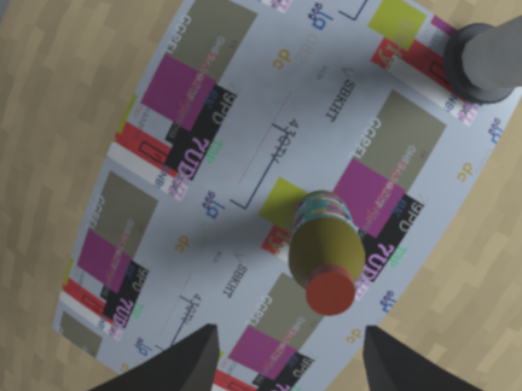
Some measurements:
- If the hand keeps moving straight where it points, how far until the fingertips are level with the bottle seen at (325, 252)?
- 90 millimeters more.
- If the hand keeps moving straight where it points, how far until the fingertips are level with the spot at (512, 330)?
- 234 millimeters more.
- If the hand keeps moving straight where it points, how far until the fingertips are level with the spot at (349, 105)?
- 246 millimeters more.
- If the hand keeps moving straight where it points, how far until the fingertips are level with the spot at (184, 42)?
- 253 millimeters more.
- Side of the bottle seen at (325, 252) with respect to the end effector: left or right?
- right
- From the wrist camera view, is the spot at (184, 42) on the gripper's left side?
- Yes
